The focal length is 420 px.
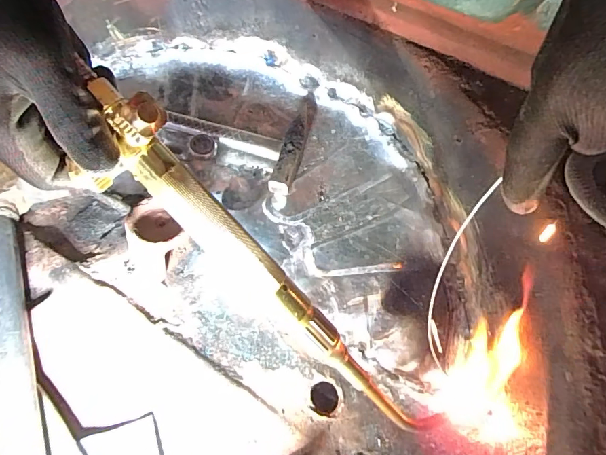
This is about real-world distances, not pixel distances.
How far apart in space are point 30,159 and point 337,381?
0.295 m

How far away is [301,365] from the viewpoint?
0.383 m

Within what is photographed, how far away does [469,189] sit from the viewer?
0.379 m

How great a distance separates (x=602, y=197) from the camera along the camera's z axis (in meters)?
0.299

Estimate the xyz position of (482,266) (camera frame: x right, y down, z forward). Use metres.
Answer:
(0.153, 0.031, 0.375)

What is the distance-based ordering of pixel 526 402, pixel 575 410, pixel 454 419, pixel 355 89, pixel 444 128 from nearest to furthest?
pixel 575 410 < pixel 526 402 < pixel 454 419 < pixel 444 128 < pixel 355 89

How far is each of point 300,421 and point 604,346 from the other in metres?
0.223

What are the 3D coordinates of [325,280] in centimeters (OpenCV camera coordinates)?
(2.0, 4.9, 40.9)

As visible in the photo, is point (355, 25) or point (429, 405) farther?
point (355, 25)

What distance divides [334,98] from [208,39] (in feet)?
0.566

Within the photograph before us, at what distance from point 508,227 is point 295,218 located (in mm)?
194

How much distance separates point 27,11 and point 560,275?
343 millimetres

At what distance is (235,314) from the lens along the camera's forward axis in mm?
382

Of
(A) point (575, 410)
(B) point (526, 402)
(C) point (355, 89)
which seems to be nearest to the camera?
(A) point (575, 410)

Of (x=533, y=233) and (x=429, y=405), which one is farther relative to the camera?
(x=429, y=405)

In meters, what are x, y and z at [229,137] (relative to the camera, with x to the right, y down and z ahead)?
(-0.084, -0.102, 0.456)

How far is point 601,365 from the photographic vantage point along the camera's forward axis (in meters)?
0.258

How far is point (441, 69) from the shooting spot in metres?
0.379

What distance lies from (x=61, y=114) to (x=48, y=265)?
0.226 metres

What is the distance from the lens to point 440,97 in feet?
1.252

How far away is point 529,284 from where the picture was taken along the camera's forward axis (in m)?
0.307

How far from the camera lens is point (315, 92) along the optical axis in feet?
1.644

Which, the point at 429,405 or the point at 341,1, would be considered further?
the point at 341,1
